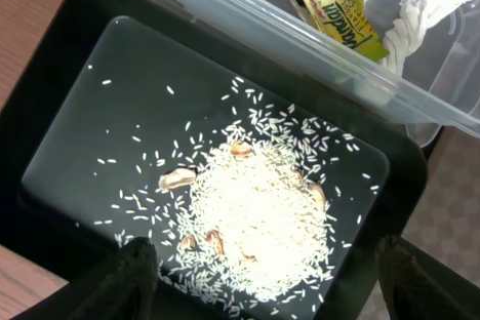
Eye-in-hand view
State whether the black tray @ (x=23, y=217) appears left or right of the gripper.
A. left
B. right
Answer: A
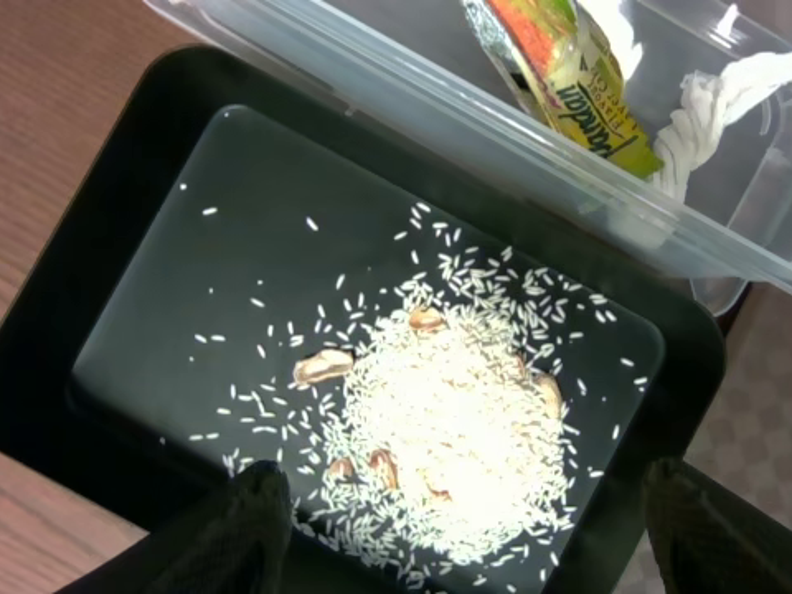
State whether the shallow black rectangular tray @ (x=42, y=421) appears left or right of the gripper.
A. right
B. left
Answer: B
